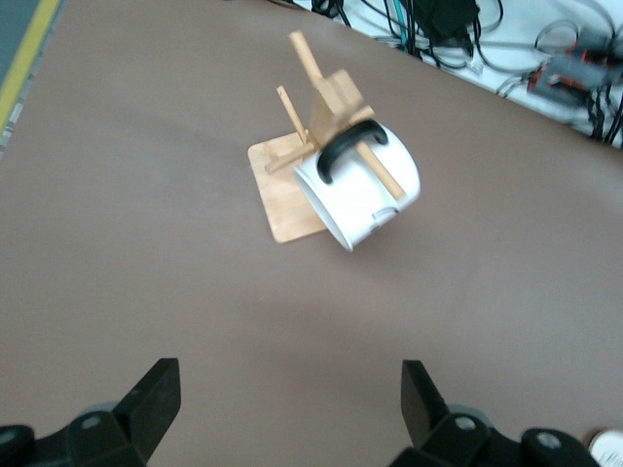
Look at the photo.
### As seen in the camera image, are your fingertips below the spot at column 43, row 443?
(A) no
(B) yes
A

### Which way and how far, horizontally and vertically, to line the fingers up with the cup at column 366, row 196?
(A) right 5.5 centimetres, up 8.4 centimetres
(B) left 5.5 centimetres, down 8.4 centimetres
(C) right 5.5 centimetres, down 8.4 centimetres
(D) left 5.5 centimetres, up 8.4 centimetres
A

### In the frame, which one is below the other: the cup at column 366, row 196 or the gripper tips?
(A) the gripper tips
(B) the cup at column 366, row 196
A

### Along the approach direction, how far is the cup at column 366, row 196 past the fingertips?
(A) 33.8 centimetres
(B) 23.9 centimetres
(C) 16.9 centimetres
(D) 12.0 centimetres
C

